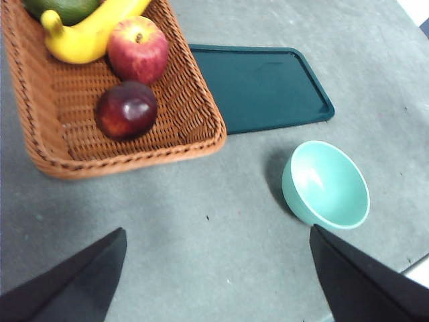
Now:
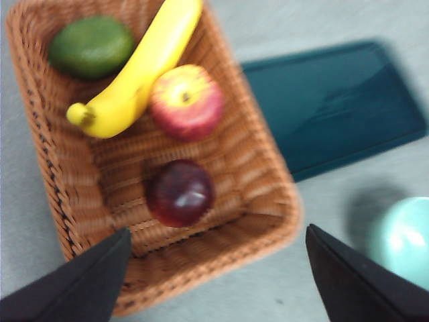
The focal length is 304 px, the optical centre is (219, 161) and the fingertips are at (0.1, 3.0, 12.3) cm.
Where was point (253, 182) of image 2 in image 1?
[189, 118]
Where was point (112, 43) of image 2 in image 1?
out of view
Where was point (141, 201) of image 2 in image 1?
[91, 122]
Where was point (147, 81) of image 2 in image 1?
[108, 28]
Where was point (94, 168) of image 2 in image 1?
[51, 91]
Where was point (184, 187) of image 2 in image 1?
[131, 95]
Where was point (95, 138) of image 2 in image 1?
[57, 67]
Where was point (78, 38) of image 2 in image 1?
out of view
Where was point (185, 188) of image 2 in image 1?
[132, 96]
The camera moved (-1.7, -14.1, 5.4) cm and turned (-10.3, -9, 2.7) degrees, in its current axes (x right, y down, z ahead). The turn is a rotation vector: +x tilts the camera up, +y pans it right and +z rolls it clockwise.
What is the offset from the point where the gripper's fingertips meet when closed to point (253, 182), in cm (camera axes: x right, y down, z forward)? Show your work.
Same point in image 1: (189, 118)
Lens distortion: small
With the camera's turn undone = (189, 118) rotated by (10.3, 9, -2.7) degrees = (233, 61)
Disparity in y = 61 − 182 = -121 px
Pixels from centre = 61 − 161 = -100 px
Depth = (focal length × move down − pixels from centre × move ahead) ÷ disparity = (304 × (-14.1) − (-100) × 5.4) ÷ (-121) = (-4286.4 − (-540)) ÷ (-121) = -3746.4 ÷ (-121) = 31.0 cm
Right of the camera = (x − centre x) × depth ÷ focal length = (253 − 219) × 31.0 ÷ 304 = 3.5 cm
Down from the camera = (y − centre y) × depth ÷ focal length = (182 − 161) × 31.0 ÷ 304 = 2.1 cm
Offset = (right, down, depth) − fingertips = (3.5, 2.1, 31.0) − (0.1, 3.0, 12.3) = (3.4, -0.9, 18.7) cm
If I closed now, would that point be between the fingertips? no
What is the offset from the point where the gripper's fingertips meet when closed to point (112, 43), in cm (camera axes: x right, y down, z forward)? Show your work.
Same point in image 1: out of view, so can't triangulate
Depth by eye ≈ 29.4 cm
Right of the camera = (x − centre x) × depth ÷ focal length = (112 − 219) × 29.4 ÷ 304 = -10.3 cm
Down from the camera = (y − centre y) × depth ÷ focal length = (43 − 161) × 29.4 ÷ 304 = -11.4 cm
Offset = (right, down, depth) − fingertips = (-10.3, -11.4, 29.4) − (0.1, 3.0, 12.3) = (-10.4, -14.4, 17.1) cm
If I closed now, would that point be between the fingertips? no
